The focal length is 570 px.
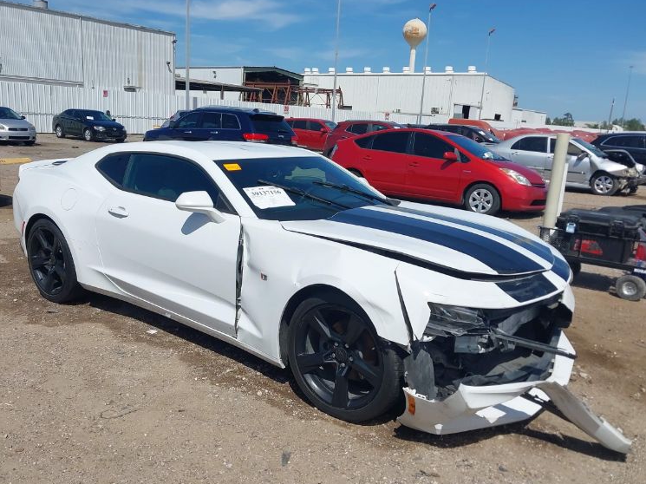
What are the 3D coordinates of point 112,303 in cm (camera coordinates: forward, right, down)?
(532, -197, 57)

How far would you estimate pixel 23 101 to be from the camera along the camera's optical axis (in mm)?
27992

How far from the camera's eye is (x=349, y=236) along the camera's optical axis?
347cm

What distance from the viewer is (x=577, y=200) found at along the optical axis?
14517mm

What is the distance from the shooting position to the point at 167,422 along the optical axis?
334cm

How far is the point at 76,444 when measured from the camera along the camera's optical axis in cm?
310

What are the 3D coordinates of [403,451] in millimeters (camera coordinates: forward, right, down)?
(3167, 445, 1158)

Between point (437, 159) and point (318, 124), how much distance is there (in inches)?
545

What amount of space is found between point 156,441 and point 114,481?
1.25ft

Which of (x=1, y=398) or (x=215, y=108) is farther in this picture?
(x=215, y=108)

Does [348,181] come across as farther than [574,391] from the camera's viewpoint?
Yes

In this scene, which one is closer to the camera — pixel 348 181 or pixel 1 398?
pixel 1 398

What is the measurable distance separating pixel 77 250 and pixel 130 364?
1.30 metres

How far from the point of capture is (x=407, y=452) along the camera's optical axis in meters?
3.16

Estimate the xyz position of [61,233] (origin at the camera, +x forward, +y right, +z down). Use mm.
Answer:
(4904, -2261, -71)

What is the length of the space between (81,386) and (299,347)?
1.50m

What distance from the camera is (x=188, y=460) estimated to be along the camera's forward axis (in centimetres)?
300

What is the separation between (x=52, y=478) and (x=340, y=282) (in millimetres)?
1776

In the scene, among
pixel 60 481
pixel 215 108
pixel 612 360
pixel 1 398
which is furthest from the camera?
pixel 215 108

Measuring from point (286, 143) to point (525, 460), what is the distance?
13894 mm

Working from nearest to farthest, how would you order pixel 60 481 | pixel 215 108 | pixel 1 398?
pixel 60 481 < pixel 1 398 < pixel 215 108

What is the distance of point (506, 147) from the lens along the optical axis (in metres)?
16.3

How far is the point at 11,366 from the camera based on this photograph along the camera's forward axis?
156 inches
